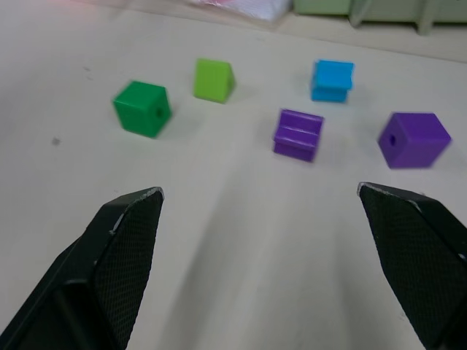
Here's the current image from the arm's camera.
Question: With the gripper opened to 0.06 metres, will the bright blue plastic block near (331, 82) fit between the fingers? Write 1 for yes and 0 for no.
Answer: 1

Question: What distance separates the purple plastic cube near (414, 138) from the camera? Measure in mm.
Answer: Approximately 177 millimetres.

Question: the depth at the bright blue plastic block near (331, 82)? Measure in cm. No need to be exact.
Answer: Approximately 23 centimetres.

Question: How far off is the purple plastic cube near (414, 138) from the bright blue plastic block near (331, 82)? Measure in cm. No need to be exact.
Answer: Approximately 8 centimetres.

